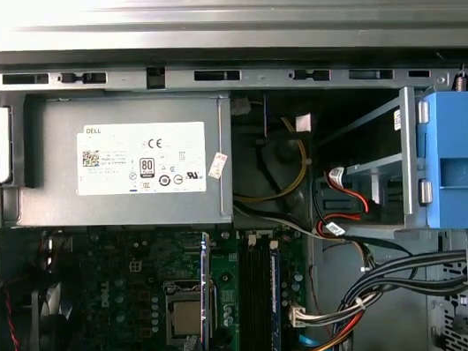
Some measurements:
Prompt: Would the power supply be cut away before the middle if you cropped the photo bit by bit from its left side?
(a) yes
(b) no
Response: (a) yes

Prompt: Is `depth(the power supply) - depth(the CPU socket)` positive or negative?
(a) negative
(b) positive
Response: (a) negative

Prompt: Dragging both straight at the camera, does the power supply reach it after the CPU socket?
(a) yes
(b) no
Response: (b) no

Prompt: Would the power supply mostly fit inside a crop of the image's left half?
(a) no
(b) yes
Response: (b) yes

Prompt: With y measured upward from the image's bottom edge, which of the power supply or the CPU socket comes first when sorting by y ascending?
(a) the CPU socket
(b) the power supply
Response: (a) the CPU socket

